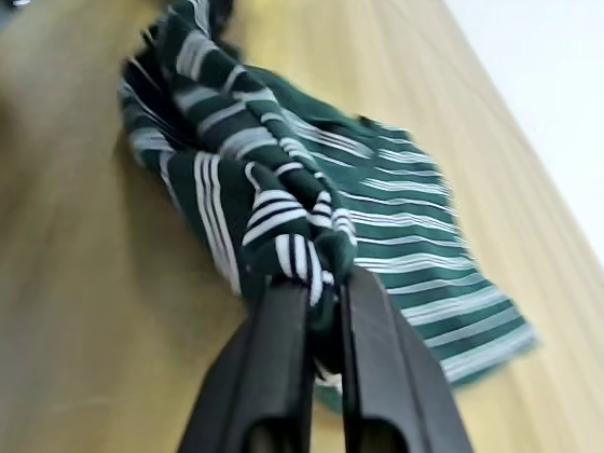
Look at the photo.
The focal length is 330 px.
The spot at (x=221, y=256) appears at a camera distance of 135 mm.
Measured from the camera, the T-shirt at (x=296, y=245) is 80 mm away.
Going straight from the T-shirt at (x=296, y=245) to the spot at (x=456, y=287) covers 220 mm.
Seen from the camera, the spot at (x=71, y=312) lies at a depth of 135 mm.
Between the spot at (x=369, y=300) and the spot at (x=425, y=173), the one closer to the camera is the spot at (x=369, y=300).
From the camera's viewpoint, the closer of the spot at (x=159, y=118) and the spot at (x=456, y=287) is the spot at (x=159, y=118).
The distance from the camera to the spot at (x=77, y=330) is 132 mm.
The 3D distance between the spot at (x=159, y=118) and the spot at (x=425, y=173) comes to 253 mm.
